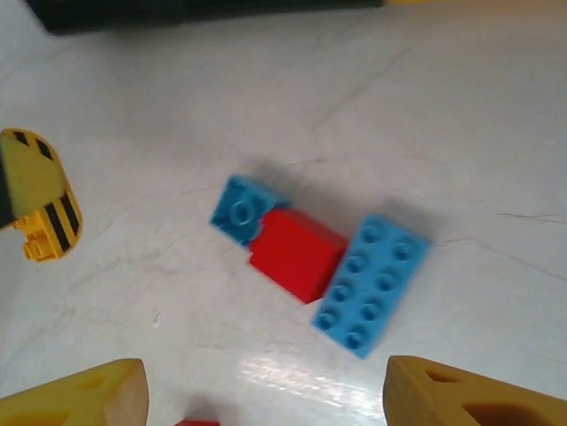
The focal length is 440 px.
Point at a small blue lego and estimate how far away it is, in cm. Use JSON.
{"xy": [242, 207], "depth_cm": 24.1}
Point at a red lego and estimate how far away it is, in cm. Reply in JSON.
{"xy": [296, 254], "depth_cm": 21.2}
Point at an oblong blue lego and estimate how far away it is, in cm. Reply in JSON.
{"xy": [373, 283], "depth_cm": 20.2}
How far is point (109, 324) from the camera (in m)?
0.325
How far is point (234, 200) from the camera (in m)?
0.244
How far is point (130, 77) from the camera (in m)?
0.312
